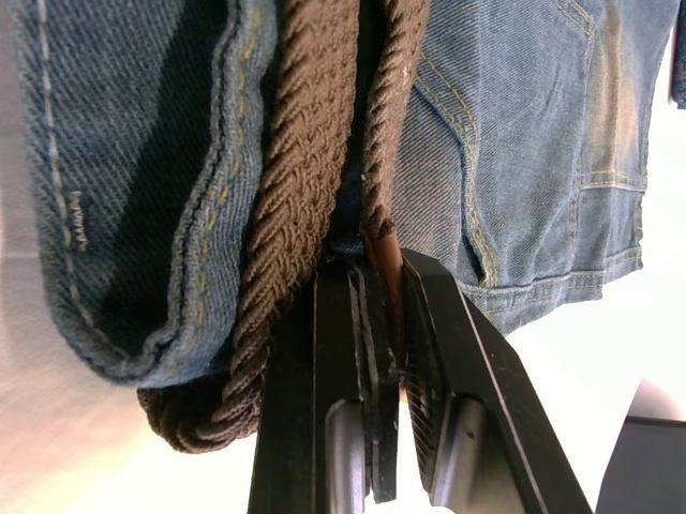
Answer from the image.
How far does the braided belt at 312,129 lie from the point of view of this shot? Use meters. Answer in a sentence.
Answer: The depth of the braided belt at 312,129 is 0.072 meters.
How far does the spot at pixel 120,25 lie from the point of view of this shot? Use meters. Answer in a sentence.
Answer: The depth of the spot at pixel 120,25 is 0.066 meters.
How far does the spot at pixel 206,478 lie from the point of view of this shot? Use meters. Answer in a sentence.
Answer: The depth of the spot at pixel 206,478 is 0.101 meters.
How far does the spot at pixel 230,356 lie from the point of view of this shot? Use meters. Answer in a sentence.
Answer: The depth of the spot at pixel 230,356 is 0.071 meters.
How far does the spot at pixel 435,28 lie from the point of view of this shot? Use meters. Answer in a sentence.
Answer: The depth of the spot at pixel 435,28 is 0.127 meters.
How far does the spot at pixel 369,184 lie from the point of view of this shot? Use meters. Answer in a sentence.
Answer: The depth of the spot at pixel 369,184 is 0.085 meters.
